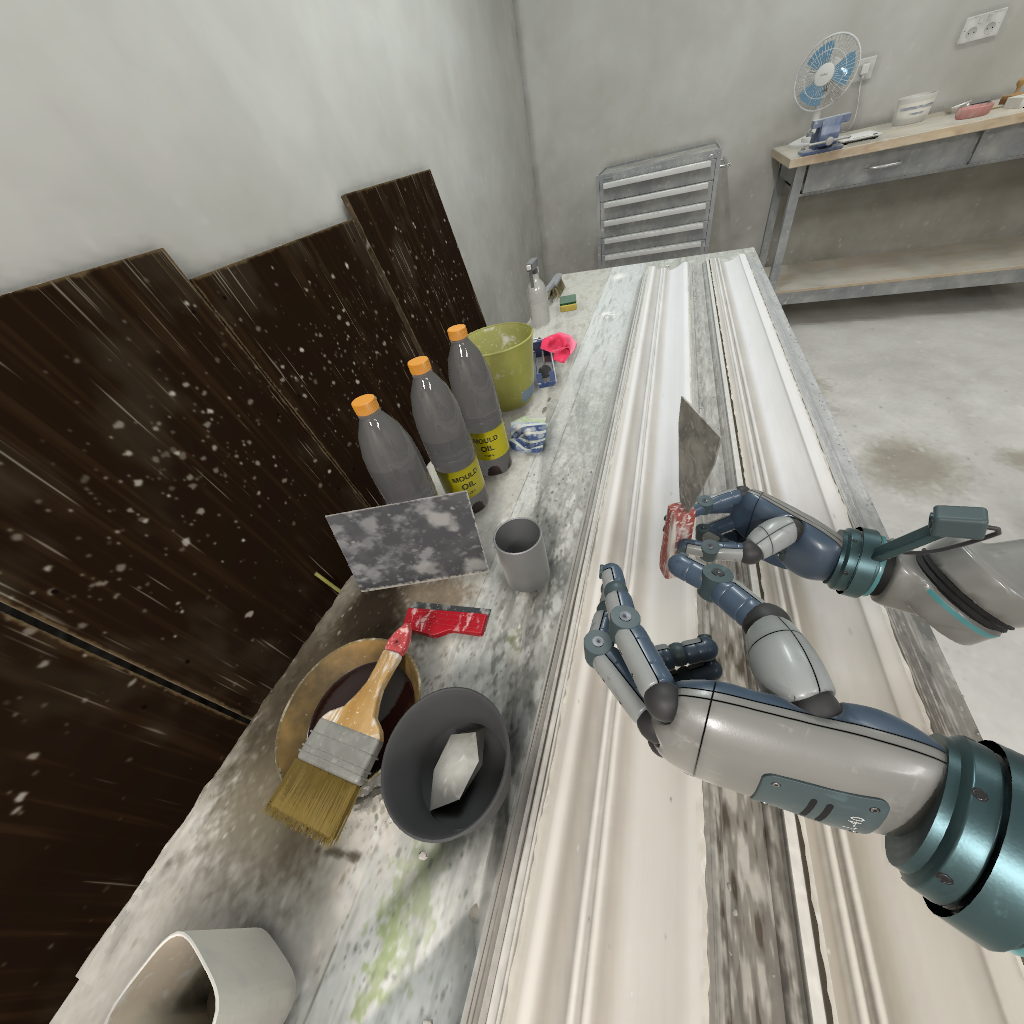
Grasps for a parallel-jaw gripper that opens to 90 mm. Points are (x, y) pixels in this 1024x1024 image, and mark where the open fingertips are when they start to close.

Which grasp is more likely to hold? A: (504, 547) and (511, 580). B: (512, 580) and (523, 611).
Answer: A

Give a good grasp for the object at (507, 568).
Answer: [[497, 570], [553, 551]]

